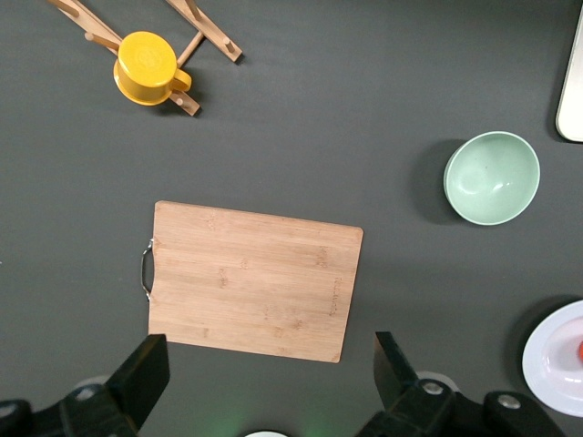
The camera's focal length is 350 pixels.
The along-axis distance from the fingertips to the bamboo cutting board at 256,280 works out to 40.7 cm.
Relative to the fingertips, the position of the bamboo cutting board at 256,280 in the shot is higher.
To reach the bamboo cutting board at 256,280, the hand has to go left.
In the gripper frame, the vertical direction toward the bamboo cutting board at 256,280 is down.
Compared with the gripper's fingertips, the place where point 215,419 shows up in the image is lower.
